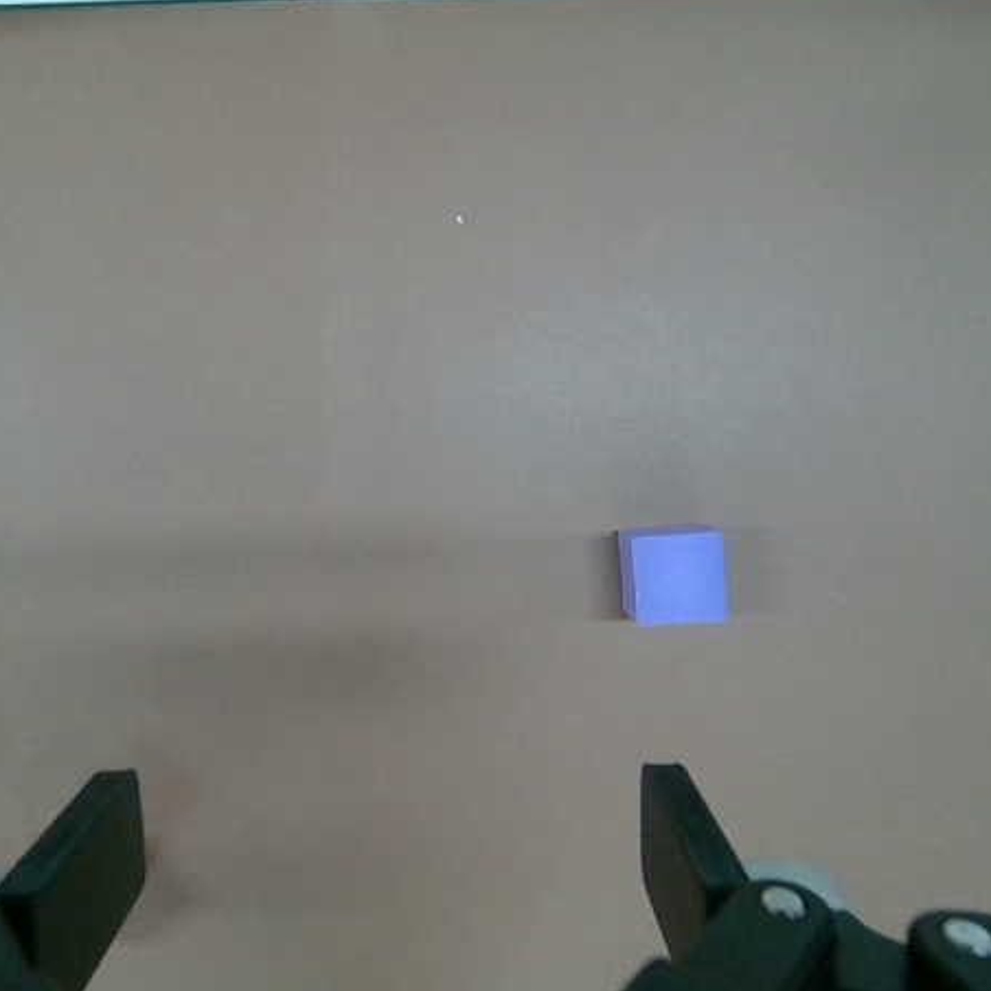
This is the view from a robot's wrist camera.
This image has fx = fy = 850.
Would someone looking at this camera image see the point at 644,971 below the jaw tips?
yes
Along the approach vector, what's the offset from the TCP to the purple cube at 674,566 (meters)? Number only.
0.389
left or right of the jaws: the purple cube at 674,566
right
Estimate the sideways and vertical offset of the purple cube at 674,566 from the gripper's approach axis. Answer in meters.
0.163 to the right; 0.048 down
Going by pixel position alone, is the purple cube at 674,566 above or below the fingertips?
above
